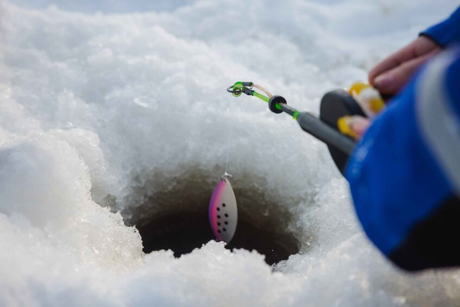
how far is it the ice hole at (191,217) to the pink and white spoon lure at (223,211)
=> 9.2 cm
the pink and white spoon lure at (223,211) further than 100 cm from cam
True or false?
=> false
between the spot at pixel (426,99) and the ice hole which is further from camera
=> the ice hole
How far do you reckon the spot at pixel (73,72) is from the spot at pixel (153,128)?
=> 14.4 cm
Next: the spot at pixel (153,128) or the spot at pixel (390,221), which is closer to the camera?
=> the spot at pixel (390,221)
Camera distance of the spot at pixel (73,72)?
=> 63.1 cm
